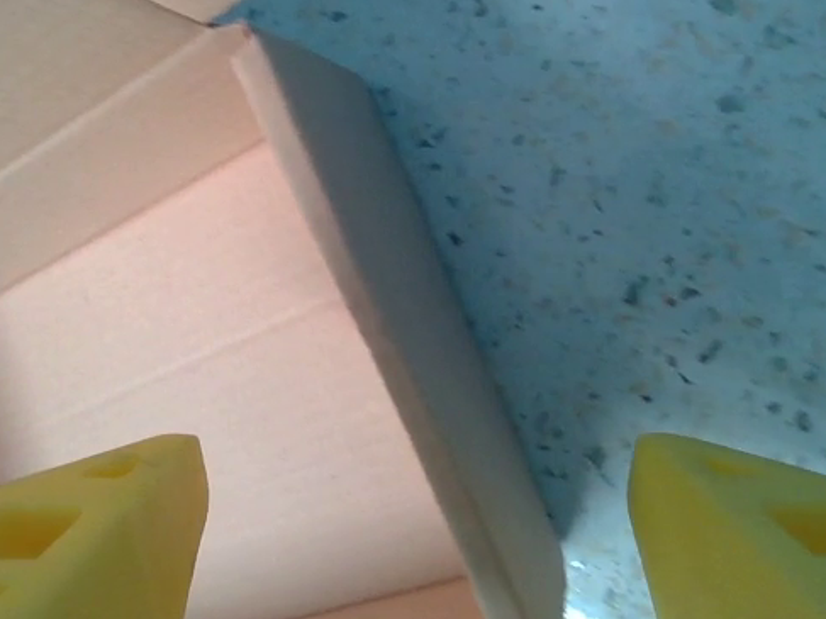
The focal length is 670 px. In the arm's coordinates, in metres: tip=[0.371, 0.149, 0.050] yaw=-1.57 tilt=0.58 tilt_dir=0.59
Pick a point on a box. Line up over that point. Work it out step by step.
Box: pixel (145, 214)
Spot straight below the gripper: (419, 463)
Gap right in the image ≈ -0.077 m
Gap up in the image ≈ 0.038 m
Image right, in the arm's axes = (cos(yaw), sin(yaw)) = (cos(-1.57), sin(-1.57)) = (0.001, -1.000)
Image up, in the arm's axes = (-sin(yaw), cos(yaw)) = (1.000, 0.001)
Move = gap right × image right + gap up × image up = -0.077 × (0.001, -1.000) + 0.038 × (1.000, 0.001) = (0.038, 0.077) m
New position = tip + move = (0.371, 0.149) + (0.038, 0.077) = (0.409, 0.226) m
Distance to move = √(0.038² + 0.077²) = 0.086 m
Lined up before the move (within 0.02 m)? 0.086 ≥ 0.02, so no
